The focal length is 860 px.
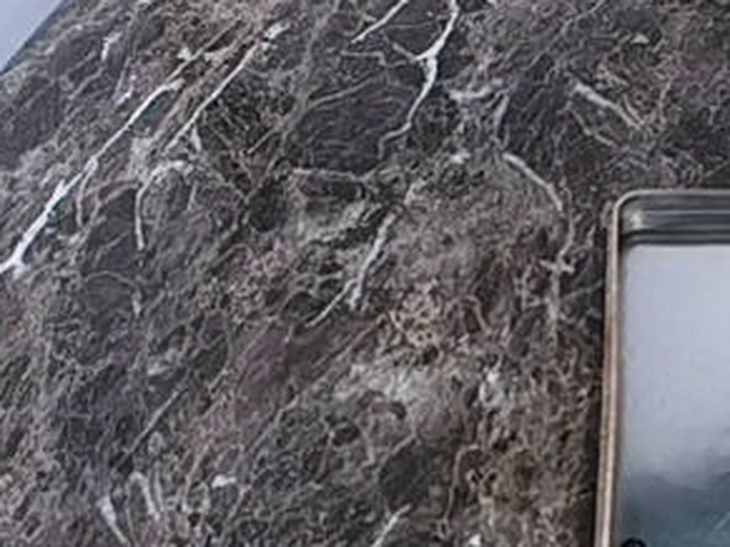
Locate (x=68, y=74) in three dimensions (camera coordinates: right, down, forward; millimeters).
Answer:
(-190, -129, 523)

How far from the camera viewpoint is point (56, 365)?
363mm

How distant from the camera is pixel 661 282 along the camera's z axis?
0.982 feet

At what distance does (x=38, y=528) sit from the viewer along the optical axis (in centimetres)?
31.3

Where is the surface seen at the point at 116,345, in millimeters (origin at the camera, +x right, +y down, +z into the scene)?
(-107, 28, 360)

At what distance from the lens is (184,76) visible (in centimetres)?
47.5

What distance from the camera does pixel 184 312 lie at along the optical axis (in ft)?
1.177

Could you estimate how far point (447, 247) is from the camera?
0.339 metres

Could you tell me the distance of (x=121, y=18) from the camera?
548 millimetres

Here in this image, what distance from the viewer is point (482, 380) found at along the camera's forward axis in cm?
29.7

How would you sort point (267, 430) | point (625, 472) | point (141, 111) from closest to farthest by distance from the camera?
point (625, 472) < point (267, 430) < point (141, 111)

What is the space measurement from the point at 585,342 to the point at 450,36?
0.659ft

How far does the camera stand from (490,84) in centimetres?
39.6

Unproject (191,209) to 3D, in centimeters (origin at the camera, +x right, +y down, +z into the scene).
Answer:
(-8.1, -3.1, 39.8)

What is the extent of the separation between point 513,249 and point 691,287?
0.070 m

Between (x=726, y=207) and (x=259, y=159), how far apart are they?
0.700 feet

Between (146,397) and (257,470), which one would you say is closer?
(257,470)

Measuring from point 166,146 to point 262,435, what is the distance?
0.190 meters

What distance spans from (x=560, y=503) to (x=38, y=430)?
0.218m

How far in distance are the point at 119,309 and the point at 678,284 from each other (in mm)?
234

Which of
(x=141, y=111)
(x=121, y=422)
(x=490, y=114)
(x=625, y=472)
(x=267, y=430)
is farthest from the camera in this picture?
(x=141, y=111)

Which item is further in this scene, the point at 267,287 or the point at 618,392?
the point at 267,287
